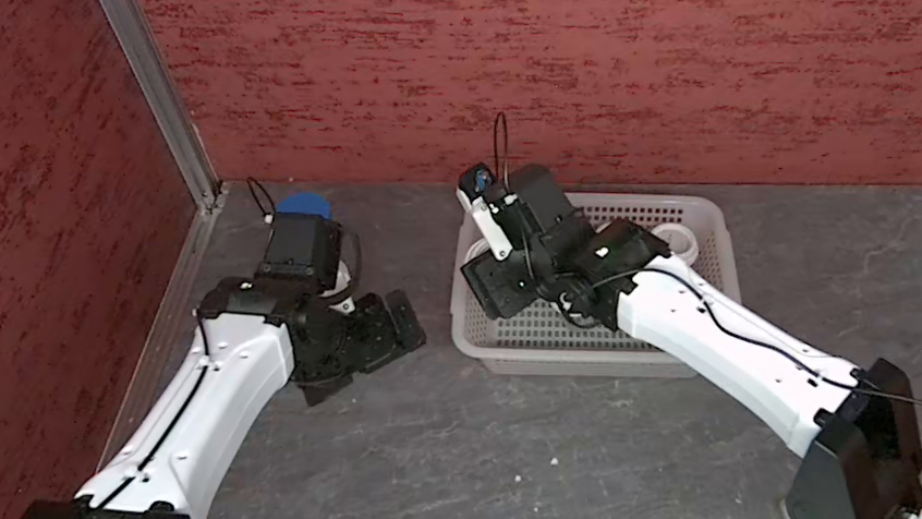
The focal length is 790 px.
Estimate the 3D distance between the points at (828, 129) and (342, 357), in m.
0.814
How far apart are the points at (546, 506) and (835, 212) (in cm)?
65.1
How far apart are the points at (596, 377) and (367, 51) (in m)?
0.539
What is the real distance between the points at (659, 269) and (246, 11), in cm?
71.6
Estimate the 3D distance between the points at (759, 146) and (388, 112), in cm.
56.2
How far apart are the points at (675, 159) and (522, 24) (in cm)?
33.8
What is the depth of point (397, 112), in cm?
116.0
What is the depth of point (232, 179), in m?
1.259
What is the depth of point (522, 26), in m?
1.045
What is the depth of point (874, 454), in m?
0.576
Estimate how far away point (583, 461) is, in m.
0.947
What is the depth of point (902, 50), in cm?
107.9
